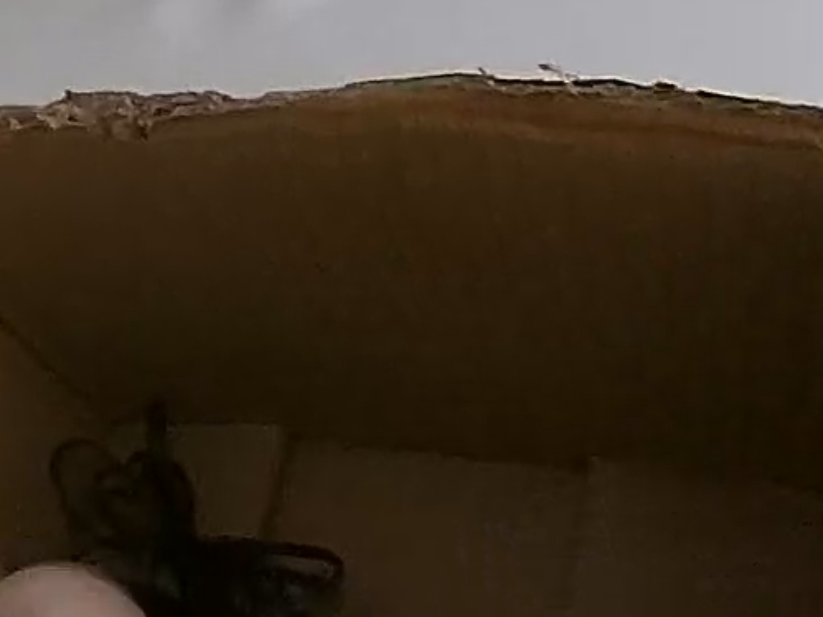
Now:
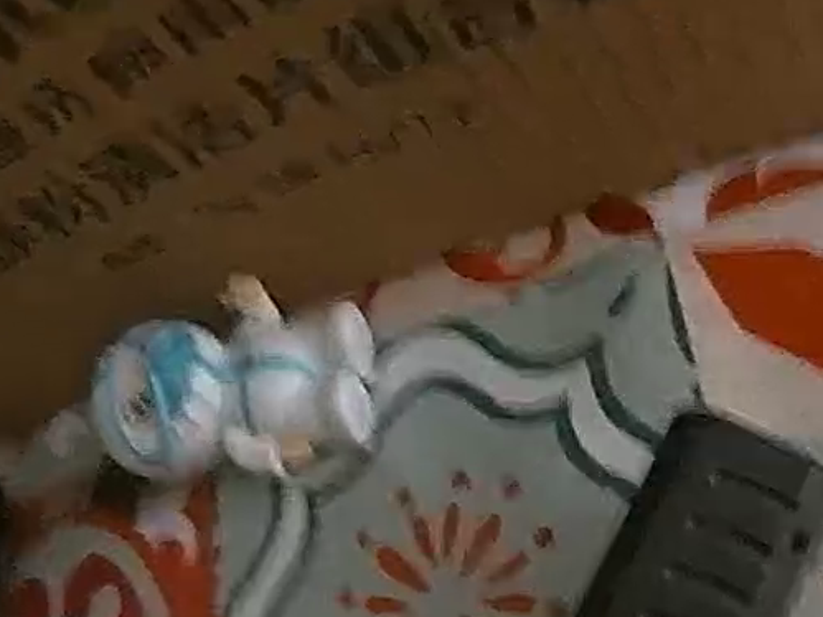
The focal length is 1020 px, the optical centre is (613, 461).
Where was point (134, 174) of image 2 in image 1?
out of view
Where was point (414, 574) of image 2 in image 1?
out of view
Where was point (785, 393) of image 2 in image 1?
out of view
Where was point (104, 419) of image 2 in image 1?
out of view
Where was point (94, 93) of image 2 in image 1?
out of view
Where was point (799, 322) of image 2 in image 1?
out of view
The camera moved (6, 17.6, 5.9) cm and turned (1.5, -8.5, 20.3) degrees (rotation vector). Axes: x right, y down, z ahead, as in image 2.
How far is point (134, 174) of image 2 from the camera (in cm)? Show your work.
In image 1: out of view, so can't triangulate
Depth: about 13.9 cm
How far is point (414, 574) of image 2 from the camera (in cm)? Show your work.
In image 1: out of view, so can't triangulate
Depth: about 15.7 cm
